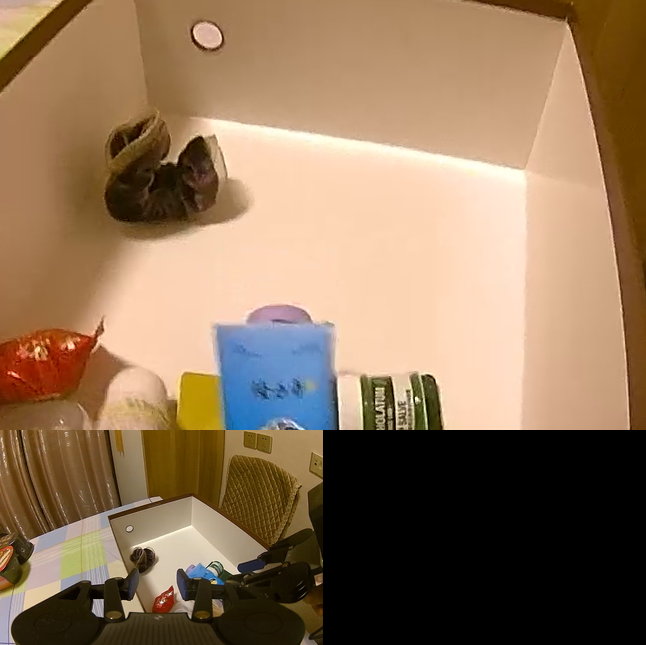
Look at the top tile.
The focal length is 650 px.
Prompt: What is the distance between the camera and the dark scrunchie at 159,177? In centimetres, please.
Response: 31.6 centimetres or so.

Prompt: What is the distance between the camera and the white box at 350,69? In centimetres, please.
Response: 34.5 centimetres or so.

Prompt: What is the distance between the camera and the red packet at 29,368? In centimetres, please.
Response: 24.3 centimetres or so.

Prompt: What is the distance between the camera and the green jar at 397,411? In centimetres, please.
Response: 23.9 centimetres or so.

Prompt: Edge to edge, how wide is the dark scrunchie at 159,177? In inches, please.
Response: roughly 2.4 inches

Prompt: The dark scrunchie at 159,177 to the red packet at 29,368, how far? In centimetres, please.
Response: approx 12.1 centimetres

